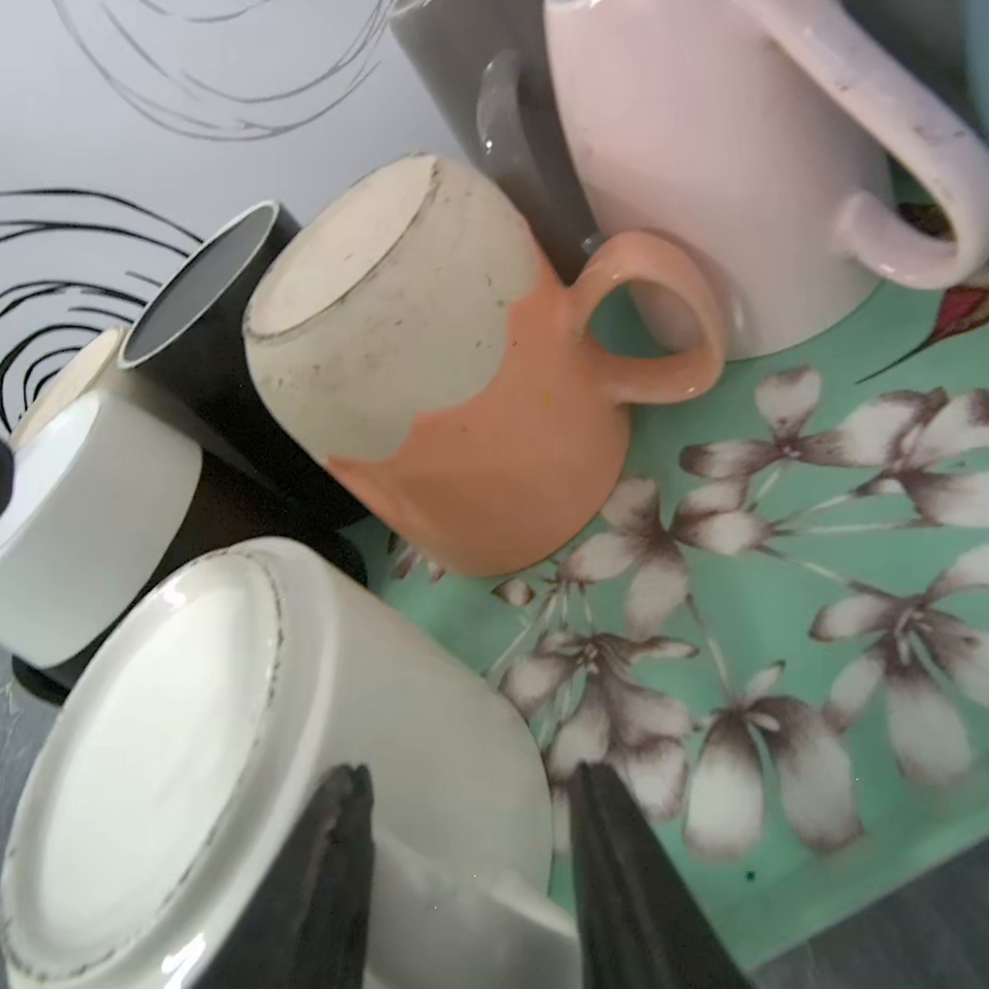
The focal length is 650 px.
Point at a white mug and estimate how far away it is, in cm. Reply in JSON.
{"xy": [262, 677], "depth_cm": 10.8}
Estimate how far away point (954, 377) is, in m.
0.156
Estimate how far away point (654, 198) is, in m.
0.168
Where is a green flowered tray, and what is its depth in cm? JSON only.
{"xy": [901, 592], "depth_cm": 13.7}
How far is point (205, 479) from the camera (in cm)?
20.6
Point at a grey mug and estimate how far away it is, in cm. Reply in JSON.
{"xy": [468, 8], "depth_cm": 20.1}
